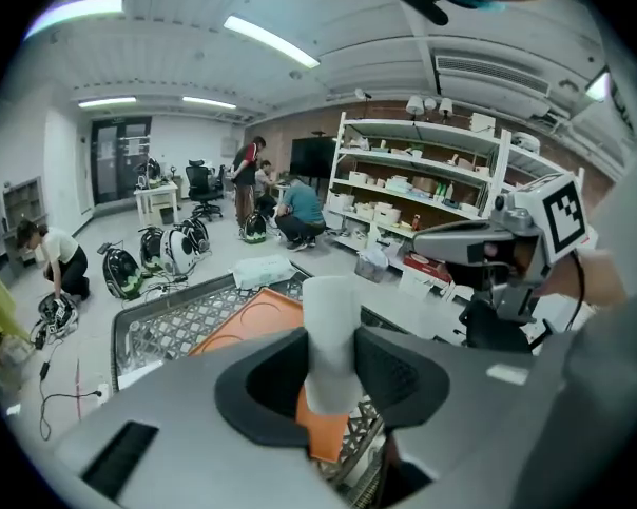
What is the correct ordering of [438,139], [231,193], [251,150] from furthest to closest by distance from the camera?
[231,193] > [251,150] > [438,139]

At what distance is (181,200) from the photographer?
3736 mm

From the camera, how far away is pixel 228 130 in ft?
12.794

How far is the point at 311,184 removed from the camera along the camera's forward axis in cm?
292.0

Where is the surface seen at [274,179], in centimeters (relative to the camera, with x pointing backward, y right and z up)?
(-354.6, -106.2, 179.1)

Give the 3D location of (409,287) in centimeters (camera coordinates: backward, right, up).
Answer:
(-167.2, 105.4, -38.7)

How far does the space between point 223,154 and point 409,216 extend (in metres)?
5.547

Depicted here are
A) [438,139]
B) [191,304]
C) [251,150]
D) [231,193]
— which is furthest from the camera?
[231,193]

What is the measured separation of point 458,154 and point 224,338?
2.723m

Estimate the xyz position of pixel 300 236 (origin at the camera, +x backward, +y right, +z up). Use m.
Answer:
(-2.132, -0.250, 0.242)

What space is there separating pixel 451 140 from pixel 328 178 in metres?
1.820

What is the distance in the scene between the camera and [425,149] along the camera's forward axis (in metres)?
1.676

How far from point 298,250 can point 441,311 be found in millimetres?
1951

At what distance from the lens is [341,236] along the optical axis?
241.3 cm

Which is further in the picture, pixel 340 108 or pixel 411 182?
pixel 340 108

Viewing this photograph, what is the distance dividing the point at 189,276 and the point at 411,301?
235.7 centimetres

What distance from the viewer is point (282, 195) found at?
2.828 meters

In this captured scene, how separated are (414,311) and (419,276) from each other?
1.404 ft

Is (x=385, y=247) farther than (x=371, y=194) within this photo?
No

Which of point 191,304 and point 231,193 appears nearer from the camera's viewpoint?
point 191,304

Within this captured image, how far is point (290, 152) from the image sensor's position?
3236 millimetres

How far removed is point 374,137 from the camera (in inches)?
79.99

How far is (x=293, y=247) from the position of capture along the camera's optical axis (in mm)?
2259
